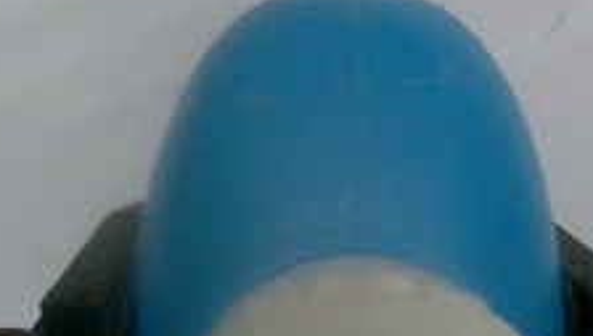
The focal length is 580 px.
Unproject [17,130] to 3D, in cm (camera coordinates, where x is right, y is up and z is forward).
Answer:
(-13.6, 1.8, 27.3)

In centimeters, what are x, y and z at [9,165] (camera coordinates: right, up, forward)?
(-14.0, 0.1, 27.3)

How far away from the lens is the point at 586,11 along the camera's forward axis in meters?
0.278

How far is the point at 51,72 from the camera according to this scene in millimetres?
274

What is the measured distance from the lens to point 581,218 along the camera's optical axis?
27.8 cm

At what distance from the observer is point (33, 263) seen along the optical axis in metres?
0.273

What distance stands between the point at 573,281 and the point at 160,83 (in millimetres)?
224

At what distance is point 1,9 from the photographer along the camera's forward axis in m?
0.273

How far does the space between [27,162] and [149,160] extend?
0.197 ft

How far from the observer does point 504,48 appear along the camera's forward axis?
0.277m

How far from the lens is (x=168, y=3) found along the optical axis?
274 mm

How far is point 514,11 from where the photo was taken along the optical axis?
0.277 meters

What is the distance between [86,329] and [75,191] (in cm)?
21.8

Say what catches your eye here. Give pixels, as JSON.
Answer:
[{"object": "bottle", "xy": [353, 149]}]

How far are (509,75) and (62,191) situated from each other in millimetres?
220
